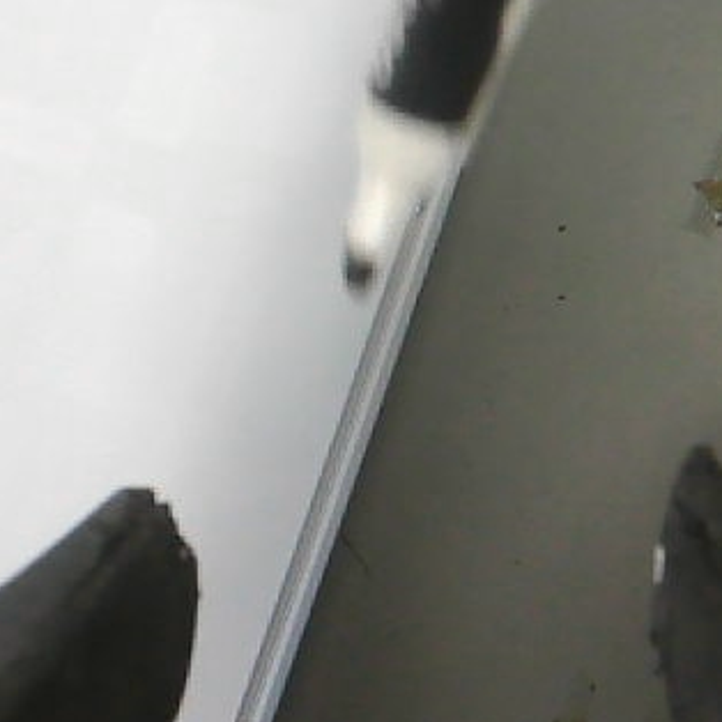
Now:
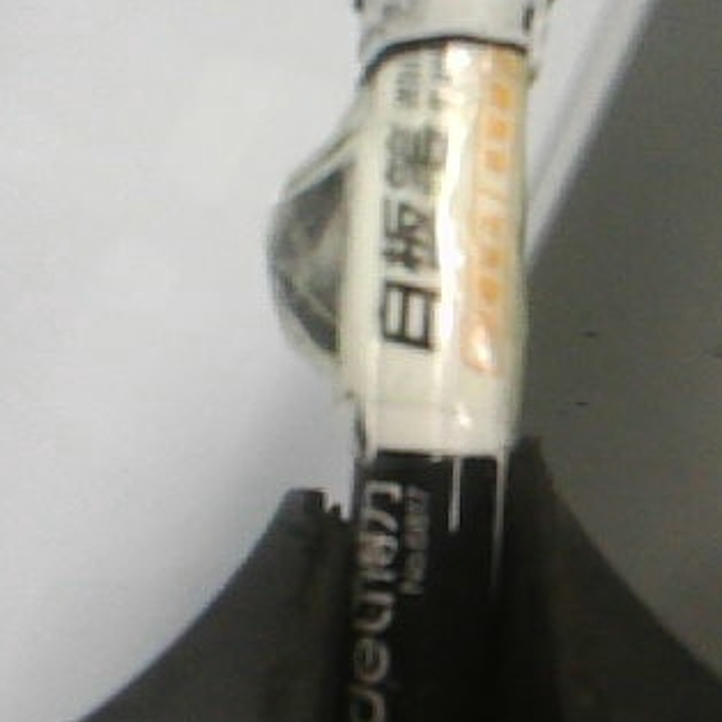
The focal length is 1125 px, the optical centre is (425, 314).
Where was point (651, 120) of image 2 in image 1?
[591, 7]
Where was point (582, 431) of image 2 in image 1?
[566, 320]
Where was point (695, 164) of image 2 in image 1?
[639, 43]
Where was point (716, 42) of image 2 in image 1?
out of view
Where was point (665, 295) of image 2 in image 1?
[628, 176]
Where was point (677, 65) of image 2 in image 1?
out of view
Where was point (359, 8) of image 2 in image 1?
moved
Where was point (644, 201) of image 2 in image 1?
[595, 87]
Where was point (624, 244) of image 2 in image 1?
[581, 133]
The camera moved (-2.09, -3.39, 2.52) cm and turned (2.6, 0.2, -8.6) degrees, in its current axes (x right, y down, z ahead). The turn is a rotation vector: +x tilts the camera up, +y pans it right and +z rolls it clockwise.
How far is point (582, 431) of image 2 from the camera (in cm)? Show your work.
Same point in image 1: (566, 320)
Lens distortion: small
Corrected for the turn = (566, 320) rotated by (-2.6, -0.2, 8.6) degrees = (556, 392)
Parallax in y = 392 - 431 = -39 px
Pixels from centre = 392 - 314 = 78 px
Depth = (focal length · move down - pixels from centre · move ahead) / parallax = (1125 · (-3.39) - 78 · 2.52) / (-39) = (-3813.75 - 196.56) / (-39) = -4010.31 / (-39) = 102.8 cm
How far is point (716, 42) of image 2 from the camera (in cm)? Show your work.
Same point in image 1: out of view, so can't triangulate
Estimated depth ≈ 108.0 cm
